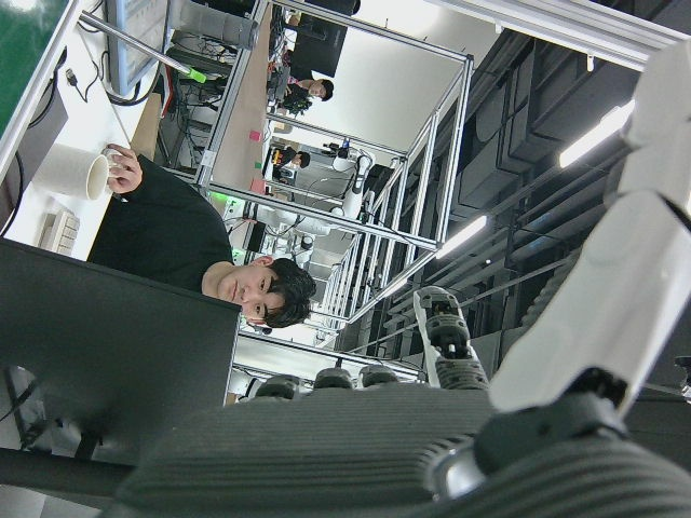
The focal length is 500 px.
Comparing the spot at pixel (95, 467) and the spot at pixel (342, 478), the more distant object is the spot at pixel (95, 467).
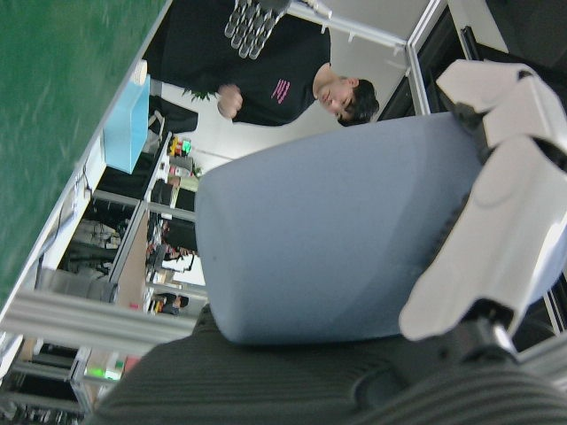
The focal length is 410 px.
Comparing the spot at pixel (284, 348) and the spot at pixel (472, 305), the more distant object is the spot at pixel (284, 348).
